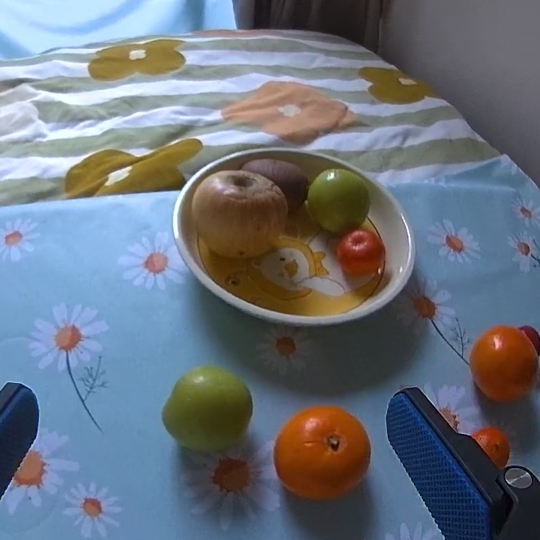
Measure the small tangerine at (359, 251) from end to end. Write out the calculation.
True span ≈ 3.7 cm
Opposite edges: (351, 230), (369, 275)
Apparent span = √((369 - 351)² + (275 - 230)²) = 48 px
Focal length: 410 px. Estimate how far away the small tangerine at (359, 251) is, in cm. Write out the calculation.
Depth = focal length · true span / apparent span = 410 · 3.7 / 48 = 31.6 cm
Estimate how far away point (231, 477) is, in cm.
23.1
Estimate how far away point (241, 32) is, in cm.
114.8
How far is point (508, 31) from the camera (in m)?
0.725
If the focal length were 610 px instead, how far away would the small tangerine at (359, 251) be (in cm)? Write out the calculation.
Depth = focal length · true span / apparent span = 610 · 3.7 / 48 = 47.0 cm
